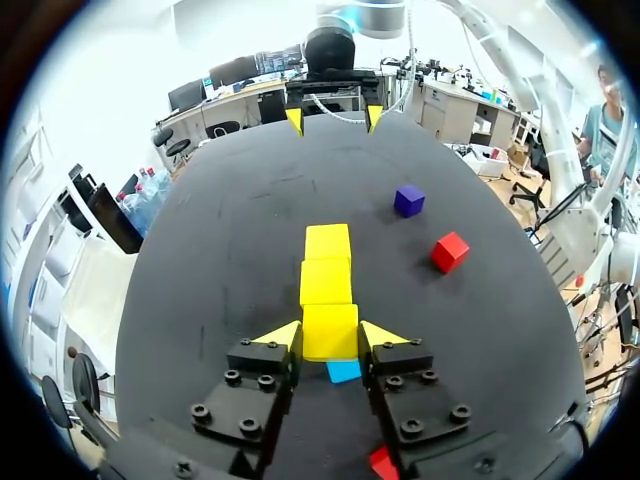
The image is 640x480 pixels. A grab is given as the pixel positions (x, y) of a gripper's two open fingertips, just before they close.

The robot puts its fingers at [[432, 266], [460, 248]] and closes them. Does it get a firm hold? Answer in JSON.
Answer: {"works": true}

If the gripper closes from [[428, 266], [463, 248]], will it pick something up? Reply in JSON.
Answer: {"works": true}

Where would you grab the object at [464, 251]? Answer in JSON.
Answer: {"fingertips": [[423, 237], [458, 287]]}

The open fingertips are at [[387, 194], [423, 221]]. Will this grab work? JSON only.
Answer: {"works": true}

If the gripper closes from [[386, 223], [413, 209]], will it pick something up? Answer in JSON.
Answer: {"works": false, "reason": "finger_hits_object"}

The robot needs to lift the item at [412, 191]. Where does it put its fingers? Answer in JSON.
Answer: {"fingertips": [[381, 202], [432, 206]]}

